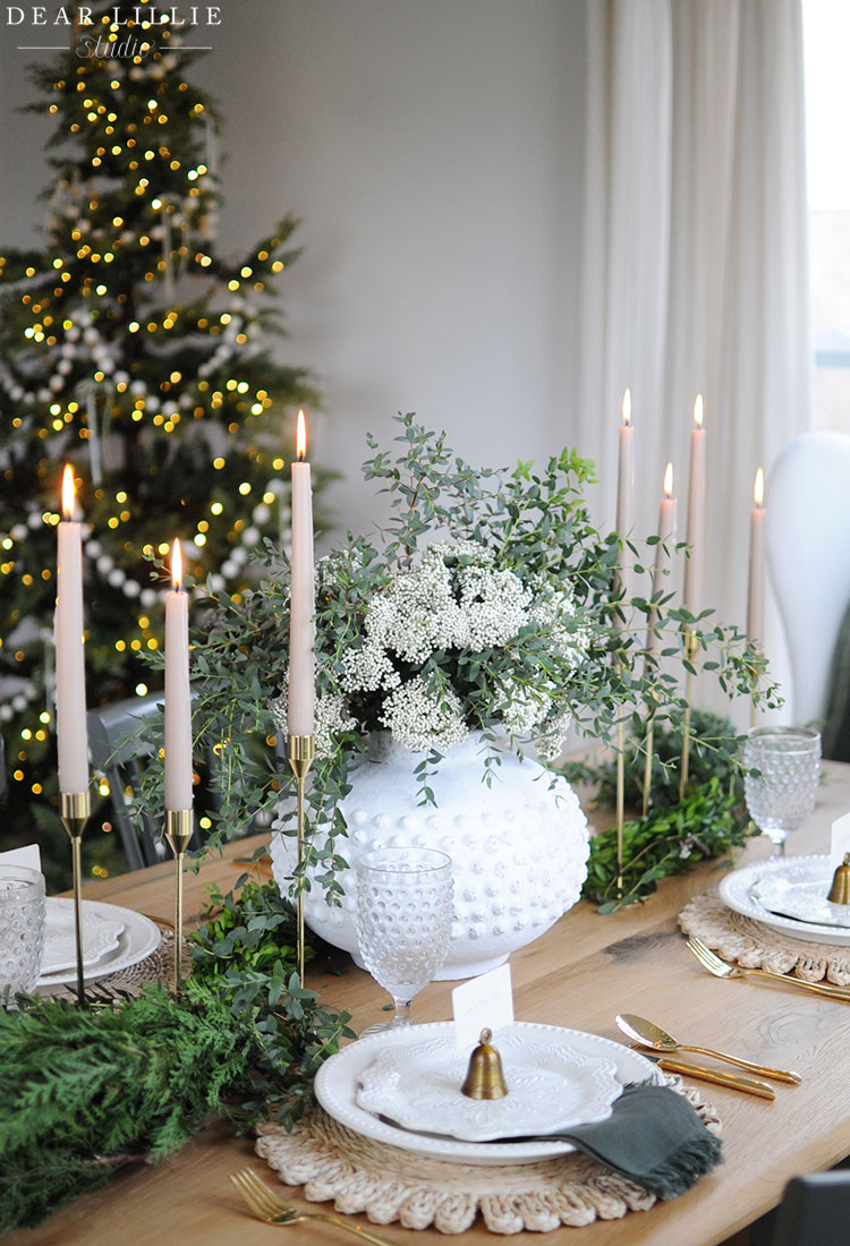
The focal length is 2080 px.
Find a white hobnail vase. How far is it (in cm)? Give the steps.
Pixel: (477, 837)
Endpoints: (273, 835), (585, 858)
Size in pixels = sqrt((585 - 273)^2 + (858 - 835)^2) = 313 px
True size: about 29.5 cm
Depth = focal length * true size / size in pixels = 2080 * 29.5 / 313 = 196.0 cm
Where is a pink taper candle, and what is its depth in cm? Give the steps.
Pixel: (300, 594)
Endpoints: (300, 411), (300, 733)
Size in pixels = 733 - 411 = 322 px
True size: about 27.6 cm
Depth = focal length * true size / size in pixels = 2080 * 27.6 / 322 = 178.3 cm
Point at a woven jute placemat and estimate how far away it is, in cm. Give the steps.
Pixel: (450, 1185)
Endpoints: (266, 1162), (715, 1133)
Size in pixels = sqrt((715 - 266)^2 + (1162 - 1133)^2) = 450 px
True size: about 35.0 cm
Depth = focal length * true size / size in pixels = 2080 * 35.0 / 450 = 161.8 cm
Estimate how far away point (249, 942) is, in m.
1.91
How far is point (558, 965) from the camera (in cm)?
210.3
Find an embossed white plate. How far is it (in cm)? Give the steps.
Pixel: (458, 1149)
Endpoints: (317, 1099), (660, 1074)
Size in pixels = sqrt((660 - 317)^2 + (1099 - 1074)^2) = 344 px
True size: about 28.5 cm
Depth = focal length * true size / size in pixels = 2080 * 28.5 / 344 = 172.3 cm
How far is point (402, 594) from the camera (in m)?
1.93
